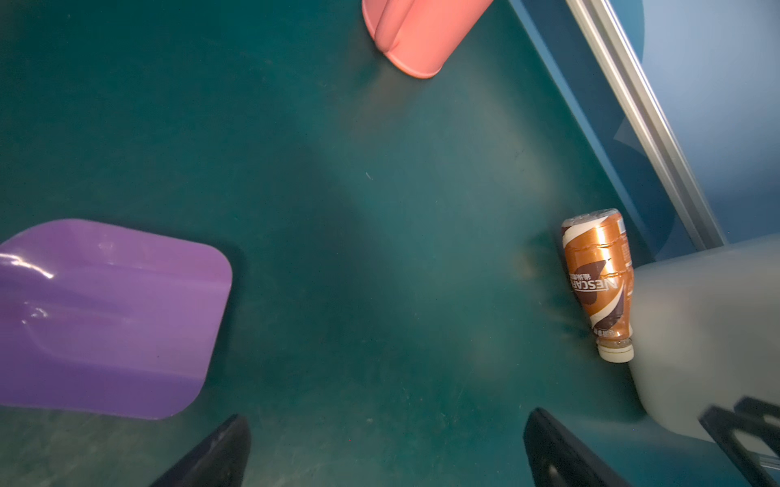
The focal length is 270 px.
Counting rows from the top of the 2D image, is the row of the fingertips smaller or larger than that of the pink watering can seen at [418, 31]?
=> Larger
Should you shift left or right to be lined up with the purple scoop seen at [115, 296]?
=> left
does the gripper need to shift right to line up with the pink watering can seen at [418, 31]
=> Yes
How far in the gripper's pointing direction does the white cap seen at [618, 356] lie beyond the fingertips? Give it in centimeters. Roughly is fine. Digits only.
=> 16
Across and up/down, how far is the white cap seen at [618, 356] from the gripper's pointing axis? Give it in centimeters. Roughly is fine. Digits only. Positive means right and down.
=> [27, 13]
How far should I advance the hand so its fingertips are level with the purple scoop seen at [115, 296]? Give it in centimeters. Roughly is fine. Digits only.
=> 5
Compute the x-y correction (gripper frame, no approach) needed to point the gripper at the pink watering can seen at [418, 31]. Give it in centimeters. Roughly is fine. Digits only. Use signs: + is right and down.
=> [3, -15]
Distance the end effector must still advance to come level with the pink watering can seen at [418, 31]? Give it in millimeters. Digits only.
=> 219
